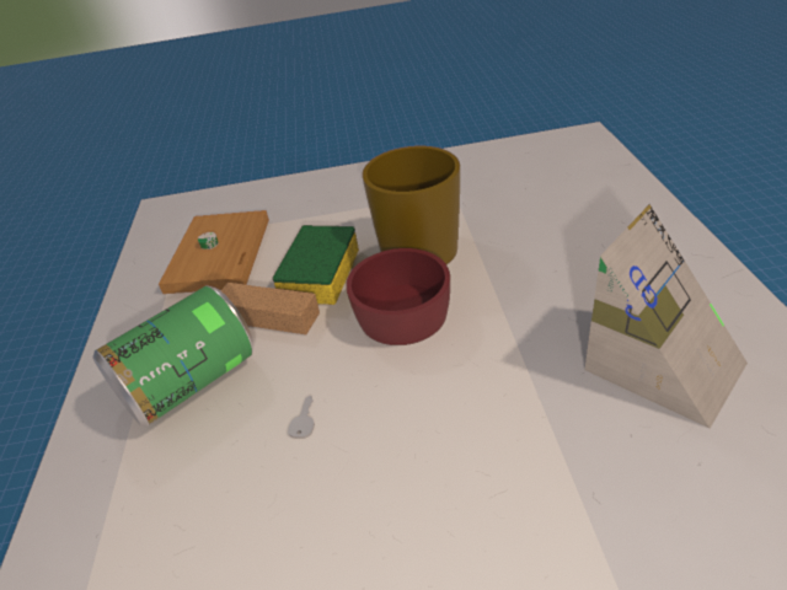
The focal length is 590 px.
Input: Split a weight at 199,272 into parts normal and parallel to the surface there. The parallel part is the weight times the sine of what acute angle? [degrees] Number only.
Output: 0
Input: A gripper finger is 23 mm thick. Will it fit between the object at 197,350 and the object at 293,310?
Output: Nope
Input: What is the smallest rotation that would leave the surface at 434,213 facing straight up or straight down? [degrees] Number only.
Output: 87
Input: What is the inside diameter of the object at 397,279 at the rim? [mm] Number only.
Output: 86
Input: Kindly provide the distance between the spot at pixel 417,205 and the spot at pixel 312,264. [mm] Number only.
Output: 121
